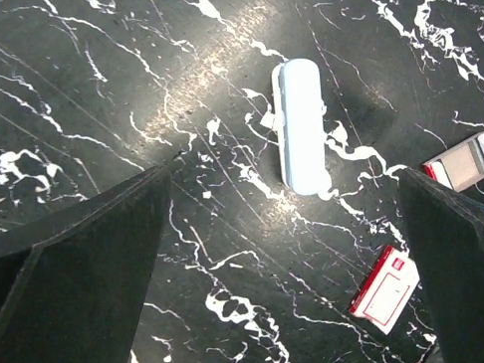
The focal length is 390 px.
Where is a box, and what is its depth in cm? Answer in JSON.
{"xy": [386, 288], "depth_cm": 34.4}
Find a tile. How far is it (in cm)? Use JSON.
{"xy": [461, 161], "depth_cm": 37.0}
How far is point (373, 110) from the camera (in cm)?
35.2
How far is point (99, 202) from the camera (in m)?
0.10
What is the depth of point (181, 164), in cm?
31.5
